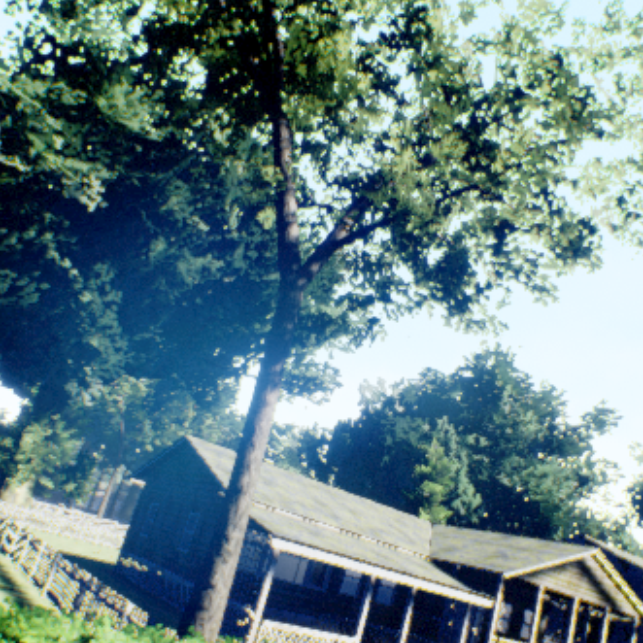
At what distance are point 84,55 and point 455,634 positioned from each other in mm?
41485

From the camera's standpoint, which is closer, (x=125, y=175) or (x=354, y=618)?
(x=354, y=618)

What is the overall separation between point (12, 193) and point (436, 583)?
3431 centimetres

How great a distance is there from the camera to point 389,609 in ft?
85.9

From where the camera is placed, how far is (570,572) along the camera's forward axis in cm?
2559

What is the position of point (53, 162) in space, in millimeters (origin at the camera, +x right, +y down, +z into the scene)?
(-15762, -9159, 39596)

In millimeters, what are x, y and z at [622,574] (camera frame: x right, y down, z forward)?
(22086, 18536, 42190)

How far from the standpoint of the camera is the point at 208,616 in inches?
422

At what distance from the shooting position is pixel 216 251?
165 feet

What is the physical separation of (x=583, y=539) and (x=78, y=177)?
44.4 metres

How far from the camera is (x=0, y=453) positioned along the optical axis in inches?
1700

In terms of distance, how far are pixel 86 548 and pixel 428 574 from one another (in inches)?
968

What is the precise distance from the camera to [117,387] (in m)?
81.1

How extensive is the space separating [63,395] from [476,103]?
1720 inches

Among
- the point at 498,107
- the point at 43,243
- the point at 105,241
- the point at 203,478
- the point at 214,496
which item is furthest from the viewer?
the point at 105,241

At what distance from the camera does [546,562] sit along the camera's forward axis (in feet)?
78.7

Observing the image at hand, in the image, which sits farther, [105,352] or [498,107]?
[105,352]

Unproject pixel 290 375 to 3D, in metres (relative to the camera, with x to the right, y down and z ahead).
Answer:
(-2.50, 5.07, 54.50)

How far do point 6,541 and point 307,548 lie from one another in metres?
14.4

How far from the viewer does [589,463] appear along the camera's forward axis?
2438 inches

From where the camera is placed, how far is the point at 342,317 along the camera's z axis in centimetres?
5176

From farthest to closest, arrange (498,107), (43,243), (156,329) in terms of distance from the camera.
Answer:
1. (156,329)
2. (43,243)
3. (498,107)

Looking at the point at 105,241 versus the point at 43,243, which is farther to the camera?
the point at 105,241
